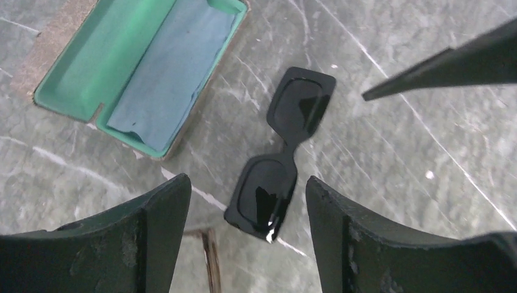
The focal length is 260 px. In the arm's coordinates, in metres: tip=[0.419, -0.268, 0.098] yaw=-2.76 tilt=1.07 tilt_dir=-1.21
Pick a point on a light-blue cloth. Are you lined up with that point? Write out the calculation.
Light-blue cloth: at (167, 82)
Spot straight below the gripper: (247, 184)
Offset right in the picture ~ -0.070 m
Offset up in the picture ~ 0.086 m
Picture right, in the arm's axes = (cos(yaw), sin(yaw)) = (cos(-2.76), sin(-2.76)) = (-0.928, -0.372)
Picture up, in the arm's axes = (-sin(yaw), cos(yaw)) = (0.372, -0.928)
Move = offset right * picture right + offset up * picture up = -0.070 * (-0.928, -0.372) + 0.086 * (0.372, -0.928) = (0.097, -0.054) m
New position = tip + move = (0.419, -0.268) + (0.097, -0.054) = (0.516, -0.322) m
Length of the move = sqrt(0.097**2 + (-0.054)**2) = 0.111 m
Lined up (within 0.02 m)? 0.111 >= 0.02, so no
